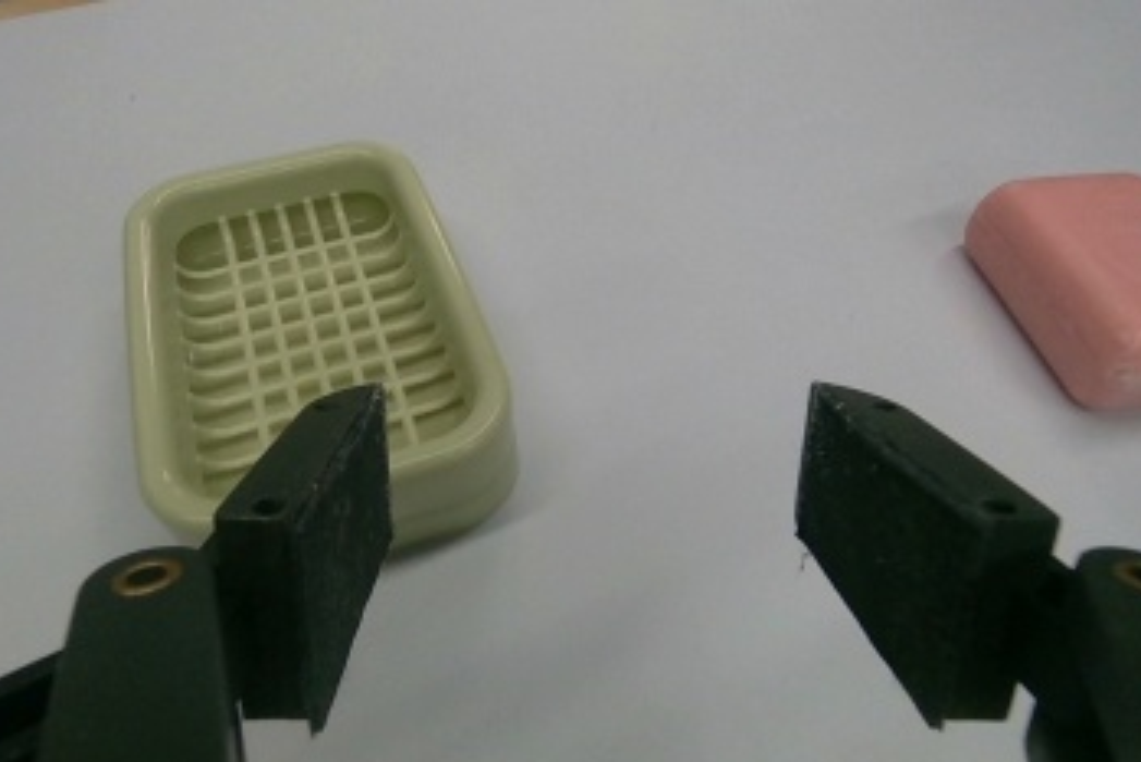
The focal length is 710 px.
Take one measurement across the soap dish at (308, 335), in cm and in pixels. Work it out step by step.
Real size ≈ 8.6 cm
Edge pixels: (132, 368), (491, 337)
Size in pixels = sqrt((491 - 132)^2 + (368 - 337)^2) = 360 px
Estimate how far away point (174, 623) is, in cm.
6.1
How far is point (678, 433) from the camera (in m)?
0.20
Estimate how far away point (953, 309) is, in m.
0.23
